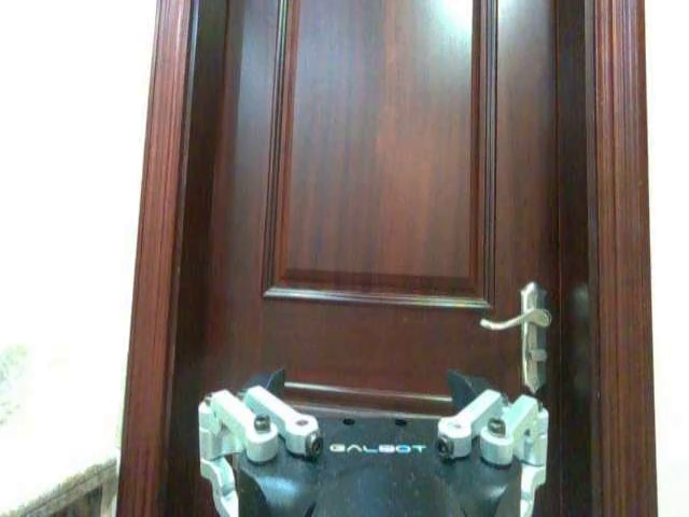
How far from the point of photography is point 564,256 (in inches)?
25.23

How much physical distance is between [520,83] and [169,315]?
2.472ft

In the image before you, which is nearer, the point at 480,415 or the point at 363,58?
the point at 480,415

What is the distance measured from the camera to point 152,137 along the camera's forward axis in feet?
2.132

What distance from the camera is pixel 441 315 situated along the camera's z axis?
2.232ft

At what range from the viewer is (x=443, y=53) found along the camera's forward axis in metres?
0.727

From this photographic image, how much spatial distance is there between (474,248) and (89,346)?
739 millimetres

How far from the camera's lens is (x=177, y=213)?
25.14 inches

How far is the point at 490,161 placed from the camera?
0.695m

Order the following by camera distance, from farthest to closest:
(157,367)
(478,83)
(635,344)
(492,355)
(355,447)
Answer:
(478,83), (492,355), (157,367), (635,344), (355,447)

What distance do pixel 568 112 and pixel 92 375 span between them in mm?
949

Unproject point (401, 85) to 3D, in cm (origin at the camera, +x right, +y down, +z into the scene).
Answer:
(10.6, -27.7, 73.1)

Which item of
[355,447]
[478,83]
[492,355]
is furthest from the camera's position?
[478,83]

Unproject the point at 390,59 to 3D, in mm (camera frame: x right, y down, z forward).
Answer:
(84, -321, 738)

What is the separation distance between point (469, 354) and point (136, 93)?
75.9 centimetres

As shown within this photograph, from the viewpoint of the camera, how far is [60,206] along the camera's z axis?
2.246 ft

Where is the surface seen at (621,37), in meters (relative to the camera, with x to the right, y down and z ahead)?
(0.446, -0.278, 0.572)

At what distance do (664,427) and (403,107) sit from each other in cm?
60.1

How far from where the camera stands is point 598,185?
0.567 m

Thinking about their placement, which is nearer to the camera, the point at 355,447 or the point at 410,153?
the point at 355,447

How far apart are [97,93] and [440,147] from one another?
69.8 centimetres

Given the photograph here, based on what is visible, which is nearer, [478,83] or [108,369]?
[108,369]

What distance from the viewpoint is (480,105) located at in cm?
70.7
